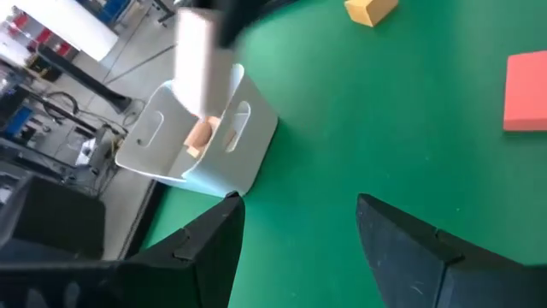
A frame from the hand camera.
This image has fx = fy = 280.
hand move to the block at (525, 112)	Right 15.7 cm, up 2.0 cm, forward 8.8 cm.
